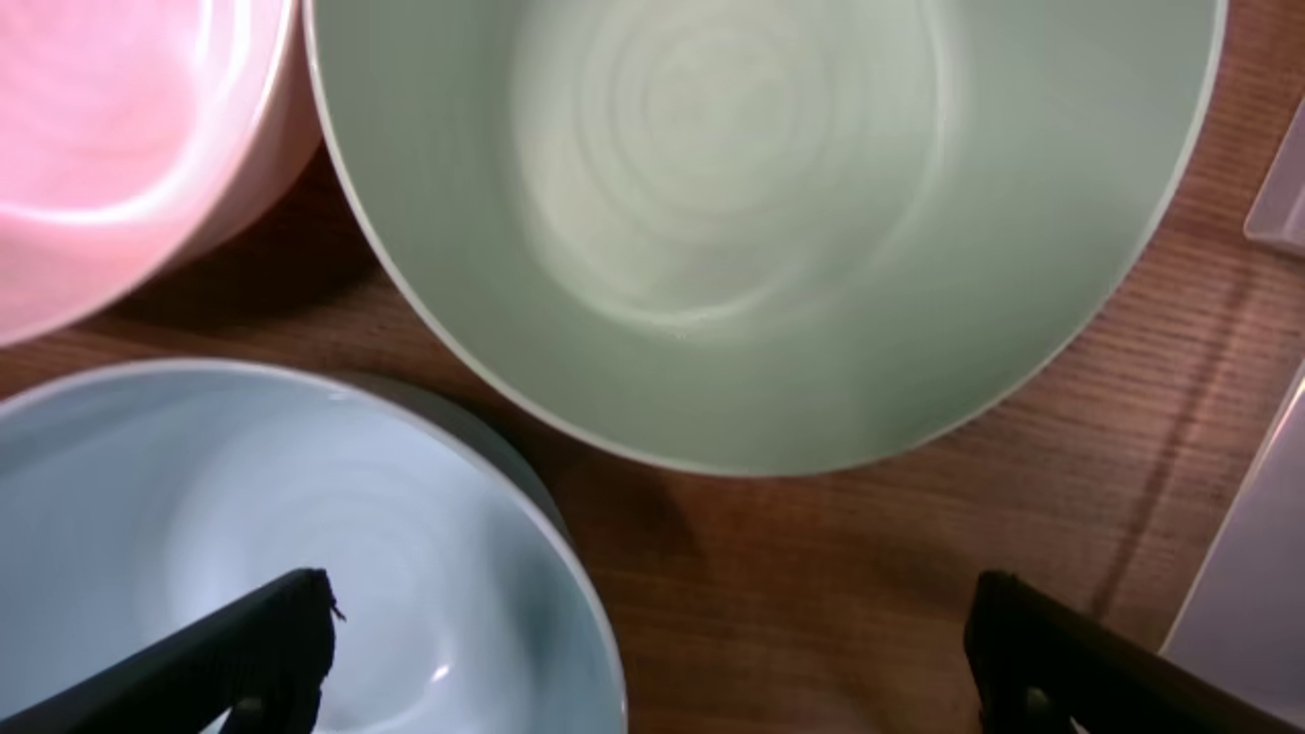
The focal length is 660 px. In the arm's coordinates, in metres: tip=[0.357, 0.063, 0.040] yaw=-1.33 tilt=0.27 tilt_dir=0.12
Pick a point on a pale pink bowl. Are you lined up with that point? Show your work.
Pale pink bowl: at (160, 133)
Going straight down, the gripper lands at: (641, 476)
Error right in the picture ~ -0.095 m
Error up in the picture ~ 0.071 m
Picture right, in the arm's axes = (cos(yaw), sin(yaw)) = (cos(-1.33), sin(-1.33)) = (0.238, -0.971)
Picture up, in the arm's axes = (-sin(yaw), cos(yaw)) = (0.971, 0.238)
Move = error right * picture right + error up * picture up = -0.095 * (0.238, -0.971) + 0.071 * (0.971, 0.238) = (0.046, 0.109) m
Goal = tip + move = (0.357, 0.063) + (0.046, 0.109) = (0.403, 0.172) m
Distance to move = sqrt(0.046**2 + 0.109**2) = 0.118 m
Lined up (within 0.02 m)? 0.118 >= 0.02, so no
